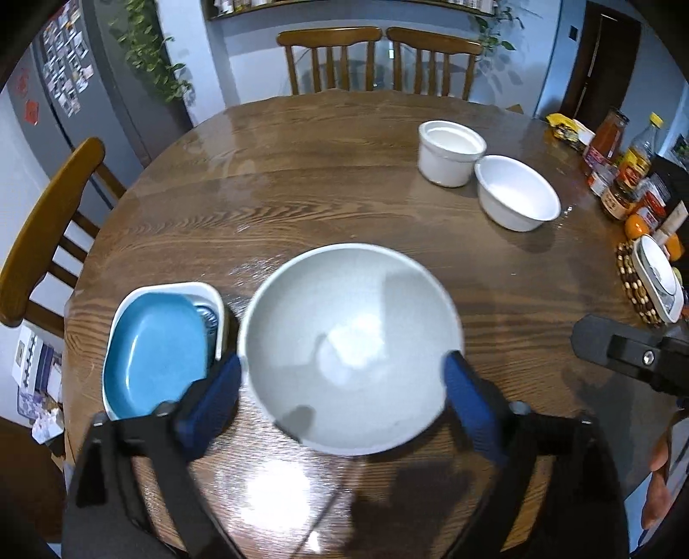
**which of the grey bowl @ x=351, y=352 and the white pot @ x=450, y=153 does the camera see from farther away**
the white pot

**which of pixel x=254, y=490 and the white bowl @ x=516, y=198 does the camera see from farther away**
the white bowl @ x=516, y=198

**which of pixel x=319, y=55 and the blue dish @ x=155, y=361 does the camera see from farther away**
pixel x=319, y=55

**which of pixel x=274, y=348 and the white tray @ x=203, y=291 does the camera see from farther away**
the white tray @ x=203, y=291

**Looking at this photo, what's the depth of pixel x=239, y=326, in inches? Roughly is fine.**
about 8 inches

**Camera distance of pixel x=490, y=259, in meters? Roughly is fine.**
about 0.23 meters

